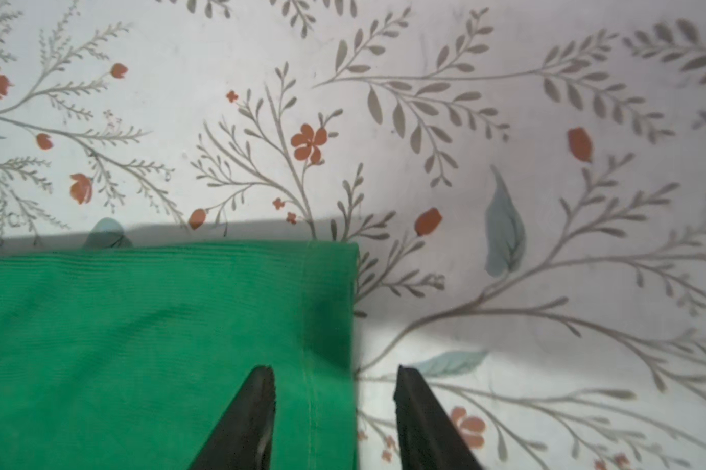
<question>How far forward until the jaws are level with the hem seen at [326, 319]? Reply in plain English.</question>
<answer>Only counting the approach direction, the hem seen at [326, 319] is forward of the fingertip plane by 1 inch.</answer>
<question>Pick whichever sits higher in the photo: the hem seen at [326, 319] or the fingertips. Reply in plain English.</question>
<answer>The hem seen at [326, 319] is higher in the photo.</answer>
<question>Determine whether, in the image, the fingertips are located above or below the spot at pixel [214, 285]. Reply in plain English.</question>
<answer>The fingertips appear below the spot at pixel [214, 285] in the image.</answer>
